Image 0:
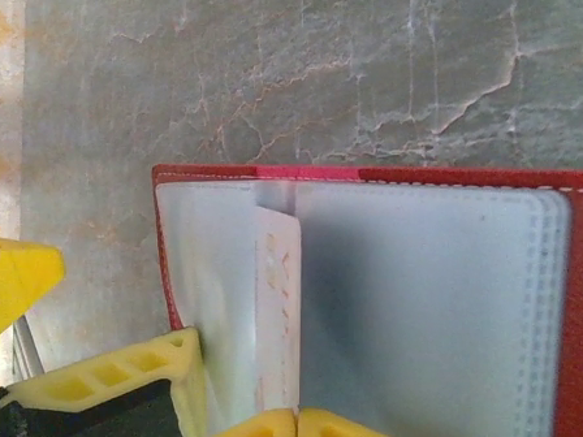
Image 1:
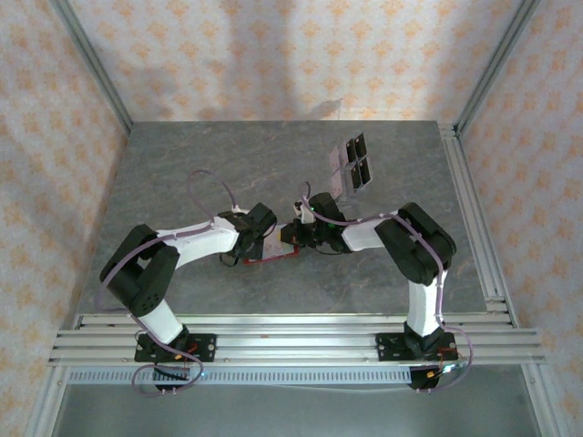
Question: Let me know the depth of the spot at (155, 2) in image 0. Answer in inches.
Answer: 8.5 in.

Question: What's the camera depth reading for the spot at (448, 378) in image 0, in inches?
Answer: 3.1 in.

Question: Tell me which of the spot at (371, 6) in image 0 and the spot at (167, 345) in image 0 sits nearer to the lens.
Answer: The spot at (371, 6) in image 0.

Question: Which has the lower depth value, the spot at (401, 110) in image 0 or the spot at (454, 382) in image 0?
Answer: The spot at (454, 382) in image 0.

